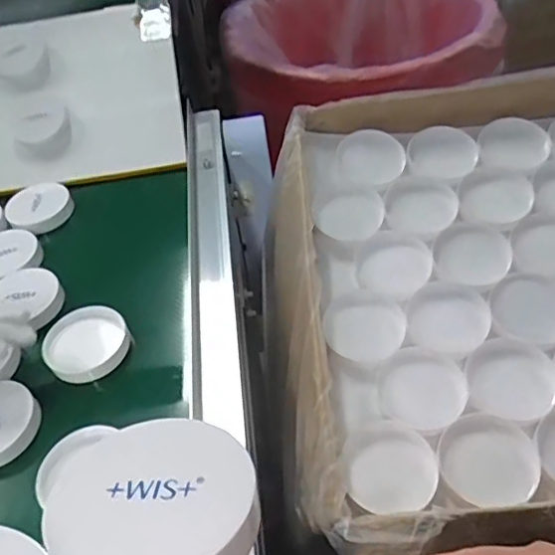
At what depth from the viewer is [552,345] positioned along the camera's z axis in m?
0.51

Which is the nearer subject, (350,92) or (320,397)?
(320,397)

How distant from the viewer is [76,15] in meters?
0.82

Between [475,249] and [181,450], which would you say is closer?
[181,450]

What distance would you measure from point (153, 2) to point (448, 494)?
72.9cm

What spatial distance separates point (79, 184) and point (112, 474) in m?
0.56

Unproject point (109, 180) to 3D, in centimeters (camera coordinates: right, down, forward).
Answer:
(-21.2, -12.2, 72.5)

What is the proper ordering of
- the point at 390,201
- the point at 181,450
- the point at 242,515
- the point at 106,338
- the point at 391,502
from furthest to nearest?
1. the point at 390,201
2. the point at 106,338
3. the point at 391,502
4. the point at 181,450
5. the point at 242,515

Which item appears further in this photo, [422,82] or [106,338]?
[422,82]

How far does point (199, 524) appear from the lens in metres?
0.20

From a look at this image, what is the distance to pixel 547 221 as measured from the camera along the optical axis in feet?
1.94

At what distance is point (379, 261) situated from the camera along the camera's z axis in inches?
23.15

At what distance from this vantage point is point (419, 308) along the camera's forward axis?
21.61 inches

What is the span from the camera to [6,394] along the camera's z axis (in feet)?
1.68

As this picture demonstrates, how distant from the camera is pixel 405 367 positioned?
20.52 inches

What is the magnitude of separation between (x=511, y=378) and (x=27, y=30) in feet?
2.50

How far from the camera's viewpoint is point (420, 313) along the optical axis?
54.6 centimetres

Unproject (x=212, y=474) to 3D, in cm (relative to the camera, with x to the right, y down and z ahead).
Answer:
(-2.5, 7.5, 21.8)

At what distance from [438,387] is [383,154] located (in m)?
0.28

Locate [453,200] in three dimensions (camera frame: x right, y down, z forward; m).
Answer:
(0.190, -0.083, 0.621)

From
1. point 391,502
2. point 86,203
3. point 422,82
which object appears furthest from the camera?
point 422,82

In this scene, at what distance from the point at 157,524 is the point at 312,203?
45.0 centimetres

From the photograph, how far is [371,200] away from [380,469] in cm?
28.9
